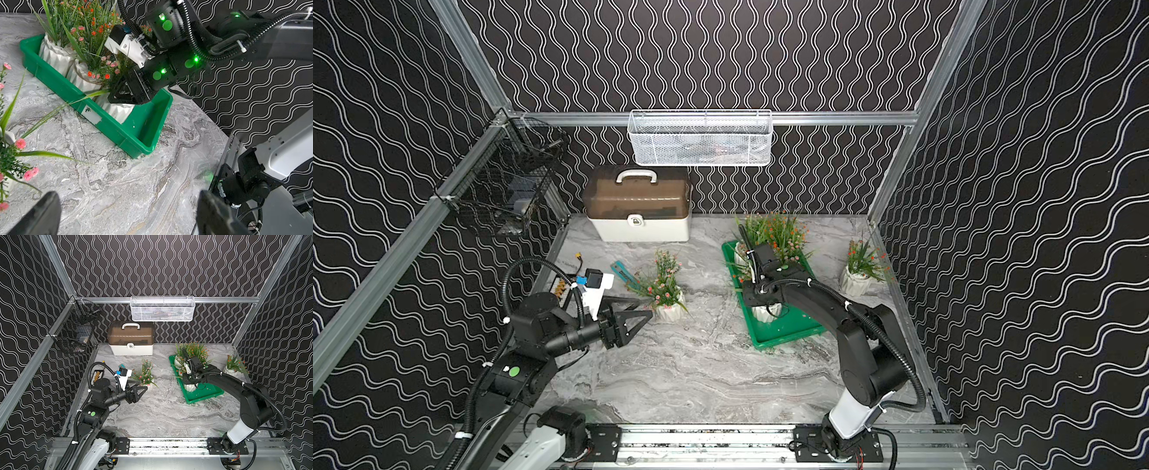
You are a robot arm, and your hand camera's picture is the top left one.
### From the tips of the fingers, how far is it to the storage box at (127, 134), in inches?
Approximately 12.3 in.

